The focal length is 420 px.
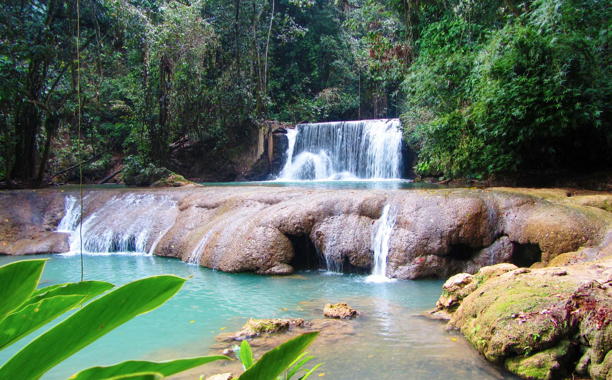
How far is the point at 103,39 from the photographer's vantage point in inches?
515

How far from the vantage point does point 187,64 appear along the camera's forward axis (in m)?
16.6

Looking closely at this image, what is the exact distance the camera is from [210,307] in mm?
5375

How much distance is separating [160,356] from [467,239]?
498 cm

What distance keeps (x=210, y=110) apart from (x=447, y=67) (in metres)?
10.9

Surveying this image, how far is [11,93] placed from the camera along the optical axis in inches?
402

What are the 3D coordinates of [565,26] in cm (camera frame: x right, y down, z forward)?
(517, -325, 833)

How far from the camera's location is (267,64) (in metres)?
21.8

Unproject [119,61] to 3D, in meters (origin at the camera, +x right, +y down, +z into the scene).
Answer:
(-7.76, -5.36, 17.38)

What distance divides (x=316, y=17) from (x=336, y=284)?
865 inches

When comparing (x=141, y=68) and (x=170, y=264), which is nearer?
(x=170, y=264)

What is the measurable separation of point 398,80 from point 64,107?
11.6 m

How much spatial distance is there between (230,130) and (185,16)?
17.4 feet

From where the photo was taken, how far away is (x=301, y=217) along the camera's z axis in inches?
301

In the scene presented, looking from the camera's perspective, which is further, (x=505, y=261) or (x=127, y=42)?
(x=127, y=42)

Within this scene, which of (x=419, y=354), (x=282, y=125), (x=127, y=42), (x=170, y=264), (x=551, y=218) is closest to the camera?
(x=419, y=354)

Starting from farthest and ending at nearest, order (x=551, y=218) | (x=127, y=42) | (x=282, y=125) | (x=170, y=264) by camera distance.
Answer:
(x=282, y=125), (x=127, y=42), (x=170, y=264), (x=551, y=218)

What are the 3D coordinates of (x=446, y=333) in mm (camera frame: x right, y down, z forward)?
(1445, 1472, 4285)

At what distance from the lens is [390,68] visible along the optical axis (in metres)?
14.2

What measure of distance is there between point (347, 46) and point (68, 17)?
55.1ft

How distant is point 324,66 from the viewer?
25109mm

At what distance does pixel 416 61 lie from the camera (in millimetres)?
12703

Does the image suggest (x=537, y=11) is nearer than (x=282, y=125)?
Yes
